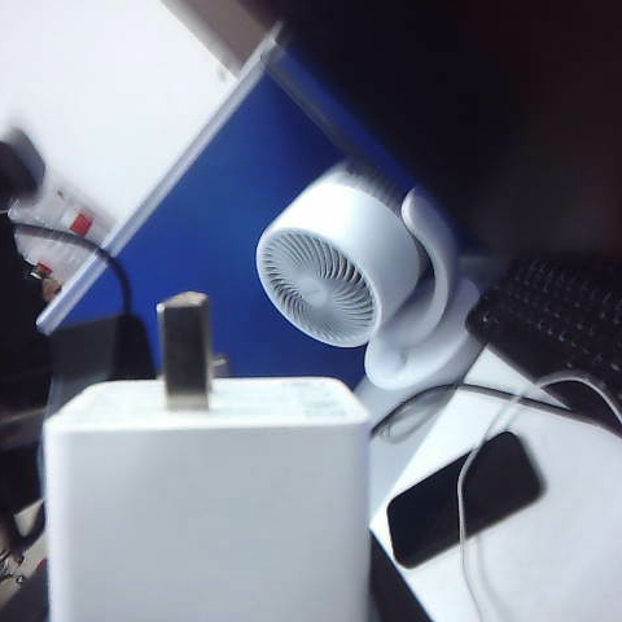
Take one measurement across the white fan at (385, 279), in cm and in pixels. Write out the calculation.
Physical size ≈ 27.4 cm
Endpoints: (287, 208), (478, 348)
Size in pixels = √((478 - 287)² + (348 - 208)²) = 237 px
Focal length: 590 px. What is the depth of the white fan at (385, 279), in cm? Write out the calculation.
Distance from the camera = focal length · physical size / size in pixels = 590 · 27.4 / 237 = 68.2 cm
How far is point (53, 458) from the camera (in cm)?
7.5
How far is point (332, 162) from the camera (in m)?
0.816
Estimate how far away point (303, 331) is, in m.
0.749
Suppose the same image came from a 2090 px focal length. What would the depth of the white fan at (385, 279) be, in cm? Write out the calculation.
Distance from the camera = focal length · physical size / size in pixels = 2090 · 27.4 / 237 = 241.6 cm
